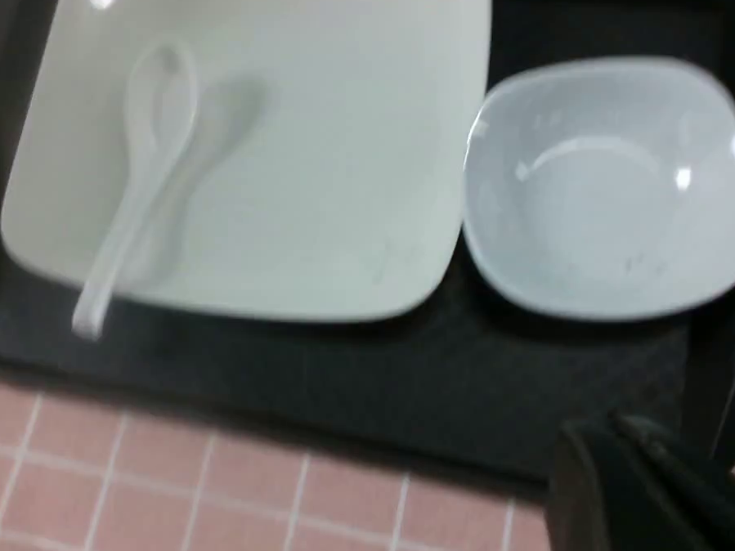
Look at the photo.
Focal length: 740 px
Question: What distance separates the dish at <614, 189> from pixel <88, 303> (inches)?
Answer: about 10.3 inches

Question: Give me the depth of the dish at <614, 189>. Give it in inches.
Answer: about 14.6 inches

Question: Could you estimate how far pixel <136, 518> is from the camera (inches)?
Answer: about 14.1 inches

